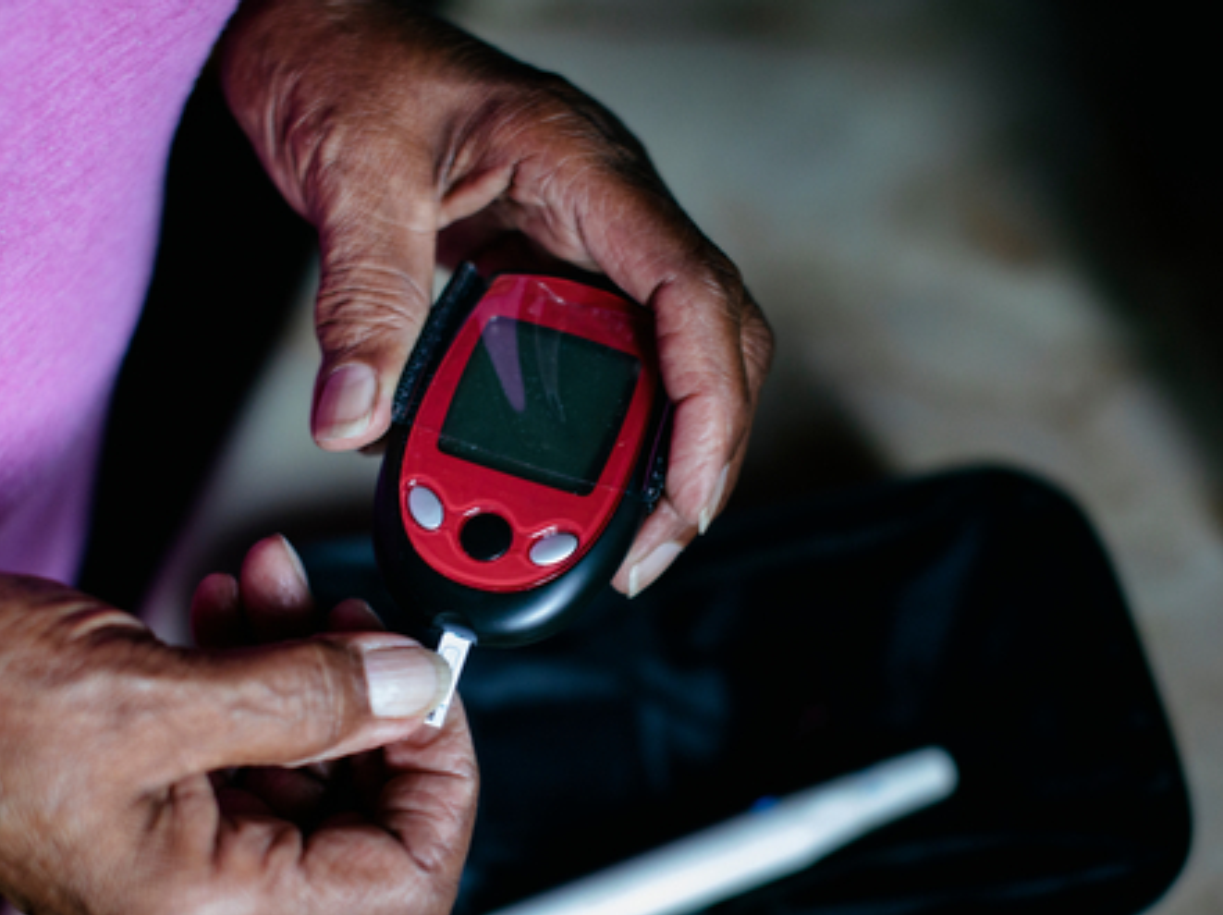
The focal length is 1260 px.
3D distance between the white lancet pen @ [711, 860] and the black pouch @ [816, 711] ... 5.0 cm.
the white lancet pen @ [711, 860] depth from viewpoint ... 26.8 cm.
the dark lcd screen @ [539, 406] width (real) ... 3.5 cm.
viewer distance to the dark lcd screen @ [539, 406] ... 24.5 cm.
the black pouch @ [816, 711] depth estimate ... 29.8 cm.
